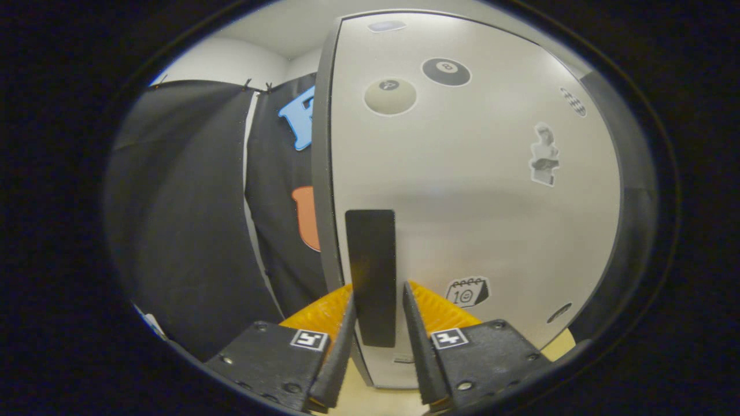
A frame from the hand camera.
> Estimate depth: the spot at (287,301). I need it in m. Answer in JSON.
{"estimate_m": 0.824}
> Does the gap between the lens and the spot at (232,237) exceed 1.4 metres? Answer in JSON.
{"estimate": false}
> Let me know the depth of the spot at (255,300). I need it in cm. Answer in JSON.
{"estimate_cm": 69.5}
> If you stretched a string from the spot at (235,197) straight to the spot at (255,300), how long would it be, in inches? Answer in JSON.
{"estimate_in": 23.8}
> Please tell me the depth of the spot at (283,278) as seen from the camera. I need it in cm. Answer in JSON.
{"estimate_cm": 80.7}
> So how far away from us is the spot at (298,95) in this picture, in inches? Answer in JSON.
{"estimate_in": 28.2}
